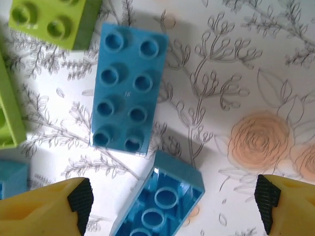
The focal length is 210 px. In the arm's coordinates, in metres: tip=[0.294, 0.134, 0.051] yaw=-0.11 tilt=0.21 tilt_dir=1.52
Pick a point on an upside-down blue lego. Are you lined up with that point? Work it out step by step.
Upside-down blue lego: at (159, 197)
Spot straight below the gripper: (174, 147)
Gap right in the picture ≈ -0.009 m
Gap up in the picture ≈ -0.023 m
Picture right, in the arm's axes = (cos(yaw), sin(yaw)) = (cos(-0.11), sin(-0.11)) = (0.994, -0.110)
Picture up, in the arm's axes = (-sin(yaw), cos(yaw)) = (0.110, 0.994)
Move = gap right × picture right + gap up × picture up = -0.009 × (0.994, -0.110) + (-0.023) × (0.110, 0.994) = (-0.011, -0.022) m
Goal = tip + move = (0.294, 0.134) + (-0.011, -0.022) = (0.283, 0.112) m
Length of the move = √((-0.011)² + (-0.022)²) = 0.025 m
Lined up (within 0.02 m)? 0.025 ≥ 0.02, so no
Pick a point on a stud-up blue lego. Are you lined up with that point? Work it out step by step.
Stud-up blue lego: at (126, 88)
Spot straight below the gripper: (174, 147)
Gap right in the picture ≈ -0.023 m
Gap up in the picture ≈ 0.041 m
Picture right, in the arm's axes = (cos(yaw), sin(yaw)) = (cos(-0.11), sin(-0.11)) = (0.994, -0.110)
Picture up, in the arm's axes = (-sin(yaw), cos(yaw)) = (0.110, 0.994)
Move = gap right × picture right + gap up × picture up = -0.023 × (0.994, -0.110) + 0.041 × (0.110, 0.994) = (-0.018, 0.043) m
Goal = tip + move = (0.294, 0.134) + (-0.018, 0.043) = (0.276, 0.177) m
Length of the move = √((-0.018)² + 0.043²) = 0.047 m
Lined up (within 0.02 m)? 0.047 ≥ 0.02, so no
